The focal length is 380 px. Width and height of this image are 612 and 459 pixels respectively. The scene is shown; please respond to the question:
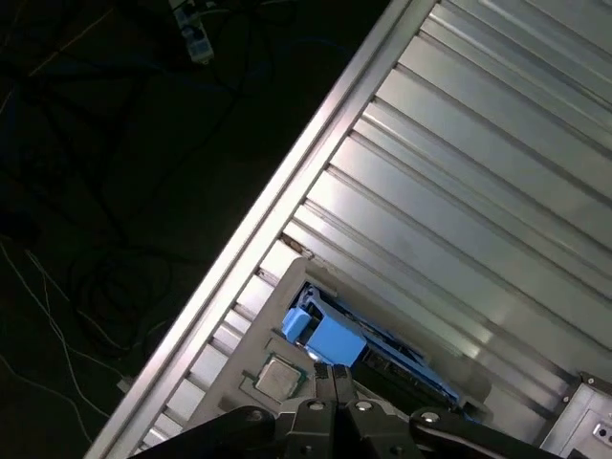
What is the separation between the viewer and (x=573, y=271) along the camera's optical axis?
0.354 m

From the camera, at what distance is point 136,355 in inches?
46.85

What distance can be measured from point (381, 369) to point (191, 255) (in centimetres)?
106.1

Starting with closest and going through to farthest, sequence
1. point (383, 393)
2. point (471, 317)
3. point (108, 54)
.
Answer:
point (383, 393) → point (471, 317) → point (108, 54)

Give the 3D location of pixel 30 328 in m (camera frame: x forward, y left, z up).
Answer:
(1.204, 0.888, -0.303)

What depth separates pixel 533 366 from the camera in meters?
0.352

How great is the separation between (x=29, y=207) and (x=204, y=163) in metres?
0.579

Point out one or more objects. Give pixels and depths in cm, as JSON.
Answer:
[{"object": "grey holder", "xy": [234, 357], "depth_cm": 34.9}, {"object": "disk", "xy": [334, 337], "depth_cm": 19.9}, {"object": "small processor chip", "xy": [276, 380], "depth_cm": 33.5}]

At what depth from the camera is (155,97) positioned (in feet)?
3.913

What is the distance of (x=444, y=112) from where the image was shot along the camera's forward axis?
1.187 ft

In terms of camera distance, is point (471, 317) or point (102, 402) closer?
point (471, 317)

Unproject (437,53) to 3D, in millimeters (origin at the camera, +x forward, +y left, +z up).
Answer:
(363, -127, 176)

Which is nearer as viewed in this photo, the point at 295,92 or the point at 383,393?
the point at 383,393

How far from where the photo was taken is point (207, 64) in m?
1.199

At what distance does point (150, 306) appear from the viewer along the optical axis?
1.188m

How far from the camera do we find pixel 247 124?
119.5 centimetres

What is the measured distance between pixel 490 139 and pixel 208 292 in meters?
0.306

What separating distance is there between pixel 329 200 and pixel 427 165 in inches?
3.93
